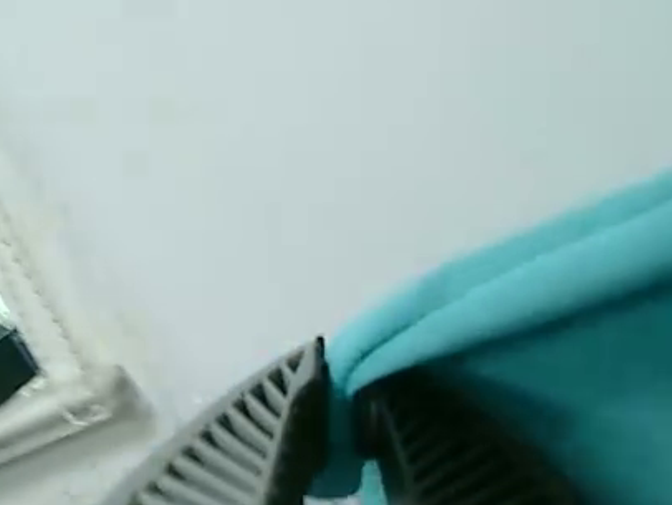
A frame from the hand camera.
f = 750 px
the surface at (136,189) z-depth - 67.1 centimeters
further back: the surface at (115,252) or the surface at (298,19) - the surface at (115,252)
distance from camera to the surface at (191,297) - 68.6 centimeters
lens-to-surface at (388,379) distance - 12.5 centimeters
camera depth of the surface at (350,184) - 62.1 centimeters
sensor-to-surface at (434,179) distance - 60.8 centimeters
